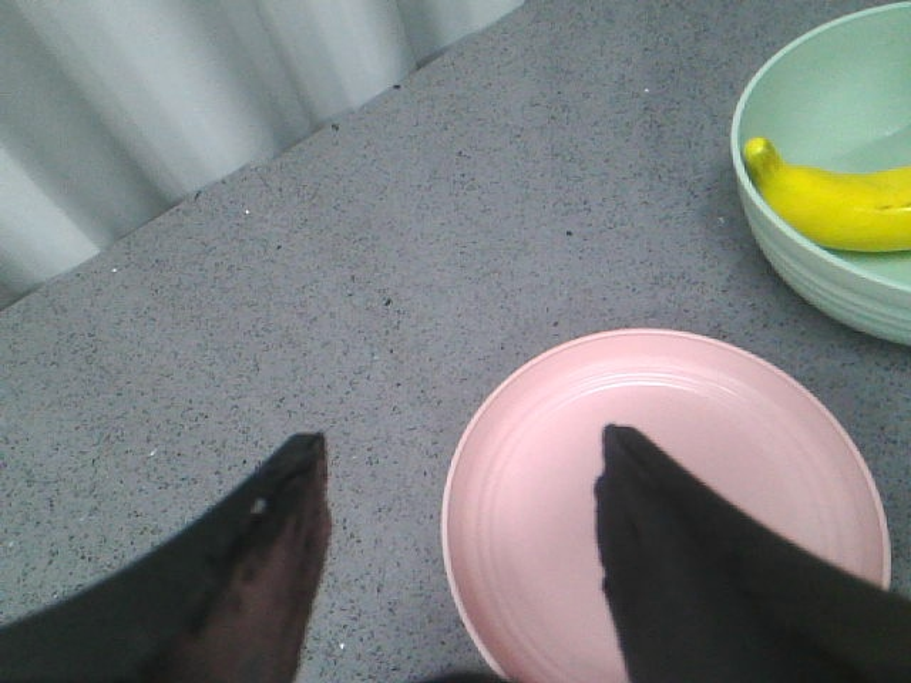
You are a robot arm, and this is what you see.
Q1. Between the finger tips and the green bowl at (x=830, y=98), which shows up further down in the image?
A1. the finger tips

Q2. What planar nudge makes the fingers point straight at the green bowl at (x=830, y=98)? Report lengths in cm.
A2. right 21.6 cm, up 4.5 cm

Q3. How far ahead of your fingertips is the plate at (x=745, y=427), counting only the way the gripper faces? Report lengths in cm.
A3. 21.3 cm

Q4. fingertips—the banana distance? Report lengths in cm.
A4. 32.0 cm

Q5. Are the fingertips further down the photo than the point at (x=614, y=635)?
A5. no

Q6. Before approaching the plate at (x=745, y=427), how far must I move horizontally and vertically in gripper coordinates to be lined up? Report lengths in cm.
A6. right 14.8 cm, down 10.7 cm

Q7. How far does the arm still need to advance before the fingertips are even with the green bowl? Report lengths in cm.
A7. 31.6 cm

